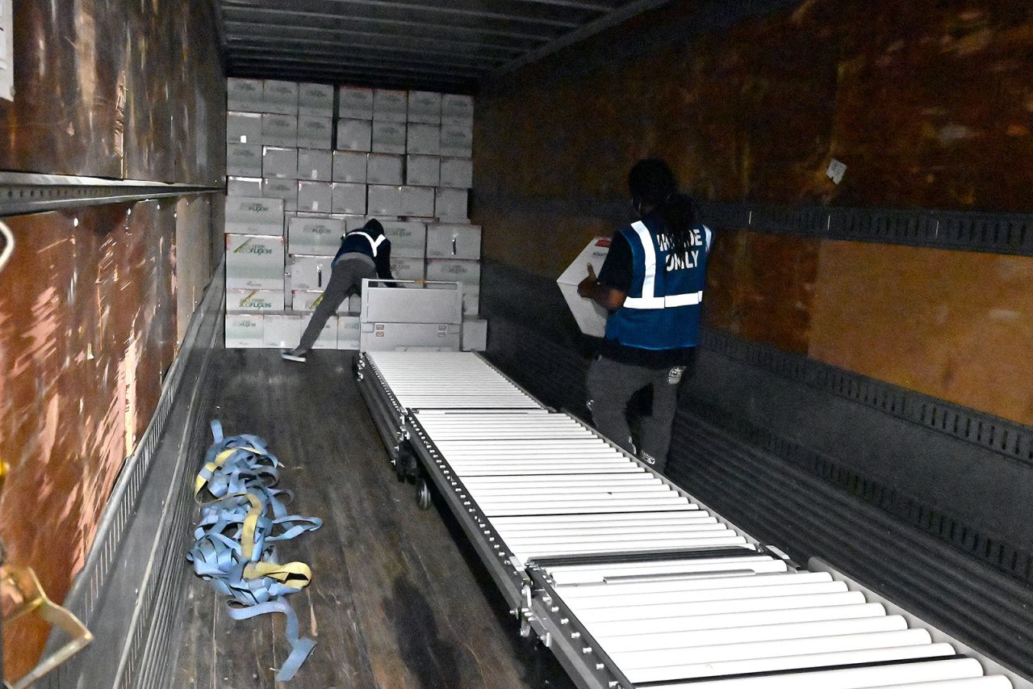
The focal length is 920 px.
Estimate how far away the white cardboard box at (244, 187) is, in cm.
850.0
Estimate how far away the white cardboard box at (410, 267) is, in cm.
885.9
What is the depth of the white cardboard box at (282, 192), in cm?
860.9
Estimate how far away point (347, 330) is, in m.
8.406
